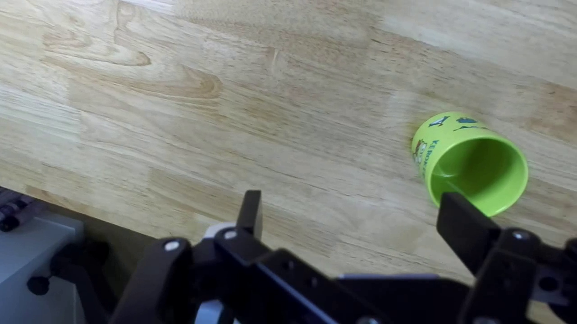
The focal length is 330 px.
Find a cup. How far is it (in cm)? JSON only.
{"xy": [469, 161], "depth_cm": 38.7}
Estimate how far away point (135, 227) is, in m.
0.515
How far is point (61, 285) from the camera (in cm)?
145.1
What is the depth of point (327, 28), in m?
0.363
